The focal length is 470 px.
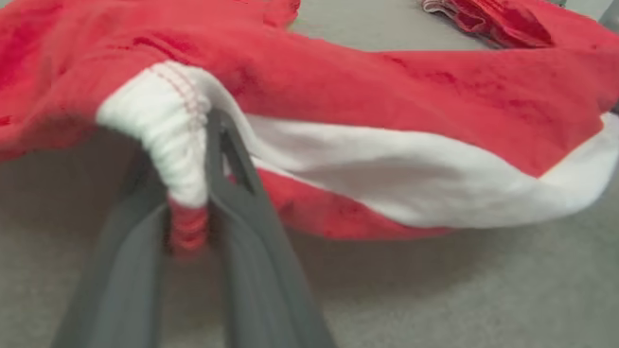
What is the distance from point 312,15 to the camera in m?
0.386

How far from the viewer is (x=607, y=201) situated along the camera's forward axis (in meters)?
0.312

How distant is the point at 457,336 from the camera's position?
212 mm

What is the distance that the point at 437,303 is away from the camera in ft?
0.716

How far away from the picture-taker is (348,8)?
1.386 ft

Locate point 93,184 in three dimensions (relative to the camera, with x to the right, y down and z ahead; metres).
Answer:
(-0.092, 0.006, 0.190)

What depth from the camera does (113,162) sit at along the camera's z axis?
0.200 meters

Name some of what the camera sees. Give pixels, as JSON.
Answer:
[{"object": "garment", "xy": [51, 50]}]

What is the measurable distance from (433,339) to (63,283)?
142 millimetres

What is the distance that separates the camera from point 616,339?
244 millimetres

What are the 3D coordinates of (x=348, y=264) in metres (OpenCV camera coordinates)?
(0.015, 0.037, 0.213)

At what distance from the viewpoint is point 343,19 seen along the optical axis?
15.70 inches
